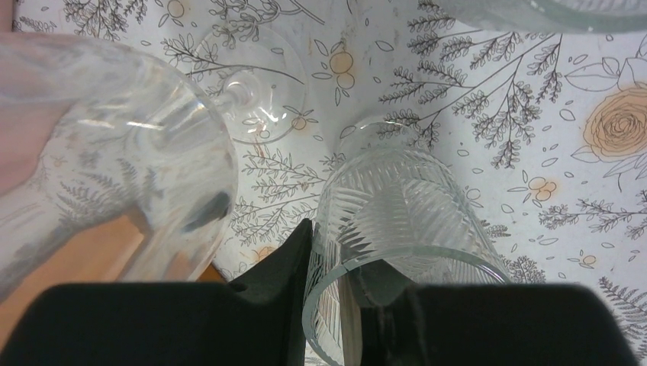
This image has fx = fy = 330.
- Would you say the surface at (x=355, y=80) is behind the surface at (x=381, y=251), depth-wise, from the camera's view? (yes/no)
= Yes
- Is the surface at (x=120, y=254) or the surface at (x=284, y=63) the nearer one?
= surface at (x=284, y=63)
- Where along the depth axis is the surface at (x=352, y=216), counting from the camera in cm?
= 11.7
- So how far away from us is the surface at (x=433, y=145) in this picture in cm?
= 19.5
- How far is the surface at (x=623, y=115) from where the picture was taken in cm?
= 17.6
